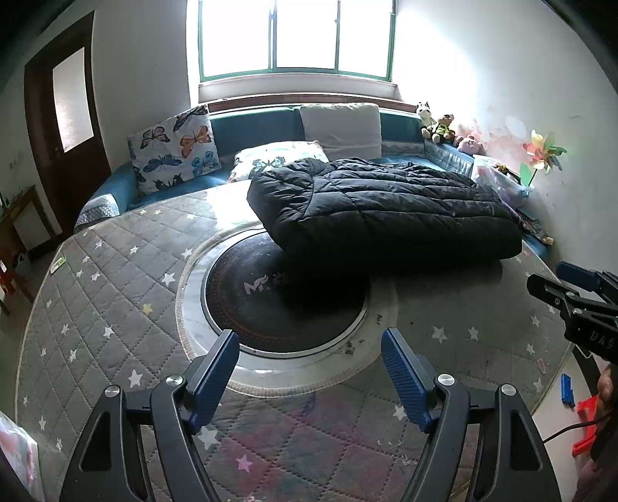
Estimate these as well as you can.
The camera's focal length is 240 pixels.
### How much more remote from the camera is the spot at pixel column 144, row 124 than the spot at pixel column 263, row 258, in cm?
75.0

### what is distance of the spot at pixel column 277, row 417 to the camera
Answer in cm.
18.4

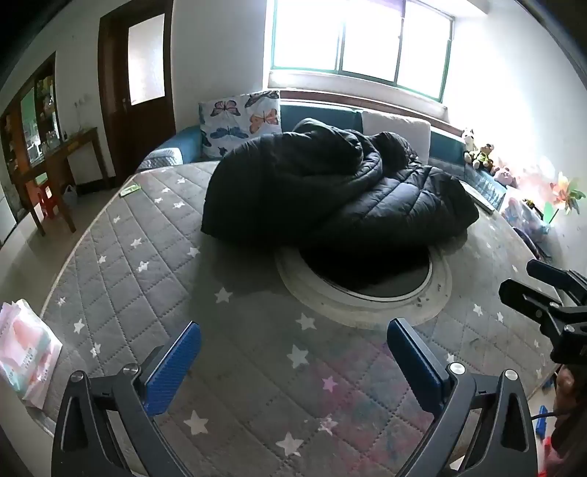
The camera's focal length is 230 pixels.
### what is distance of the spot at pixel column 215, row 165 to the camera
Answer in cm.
51.0

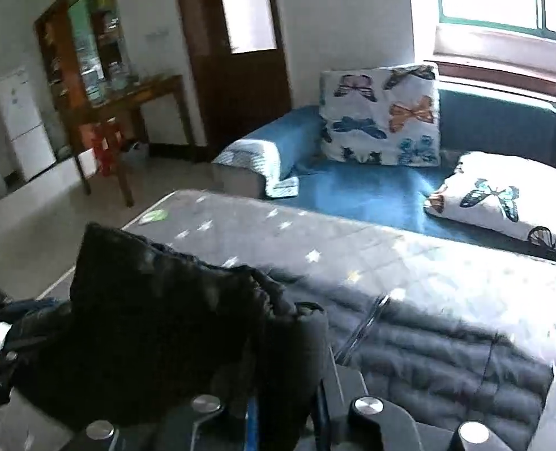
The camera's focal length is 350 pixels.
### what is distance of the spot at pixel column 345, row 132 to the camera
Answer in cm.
149.6

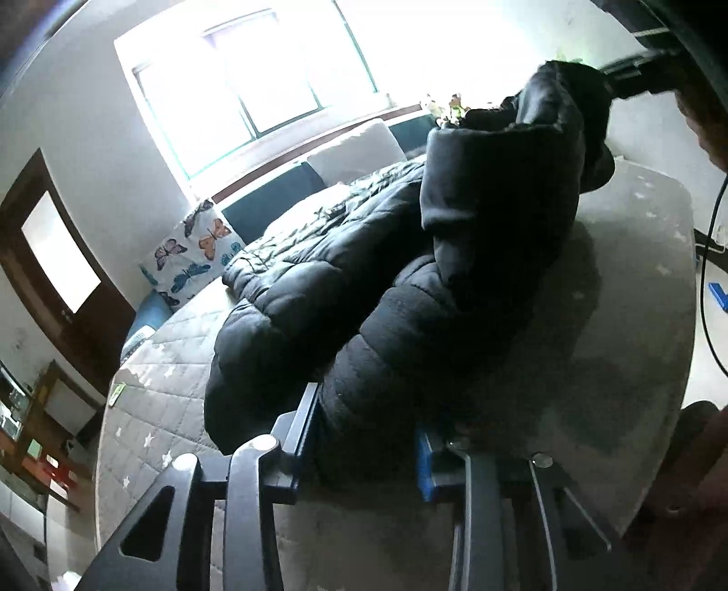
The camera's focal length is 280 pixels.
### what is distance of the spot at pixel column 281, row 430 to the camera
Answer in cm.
8.6

